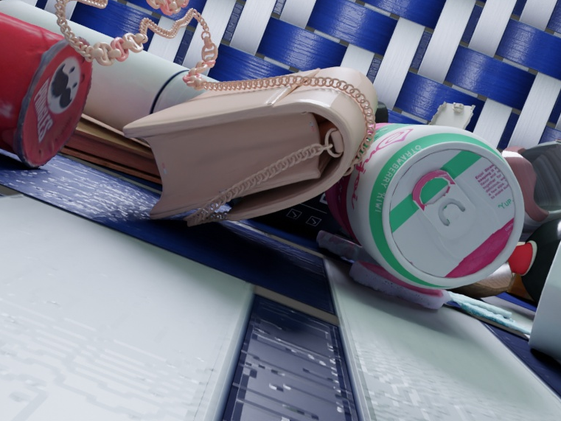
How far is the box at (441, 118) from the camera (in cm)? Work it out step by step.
Opposite edges: (474, 107), (348, 235)
Actual size ≈ 17.9 cm
Size in the image = √((474 - 348)² + (235 - 107)²) = 180 px
Focal length ≈ 680 px
Depth = focal length · actual size / size in the image = 680 · 17.9 / 180 = 67.6 cm
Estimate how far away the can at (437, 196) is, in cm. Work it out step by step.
Opposite edges: (326, 201), (523, 201)
Actual size ≈ 12.3 cm
Size in the image = 523 - 326 = 197 px
Depth = focal length · actual size / size in the image = 680 · 12.3 / 197 = 42.5 cm
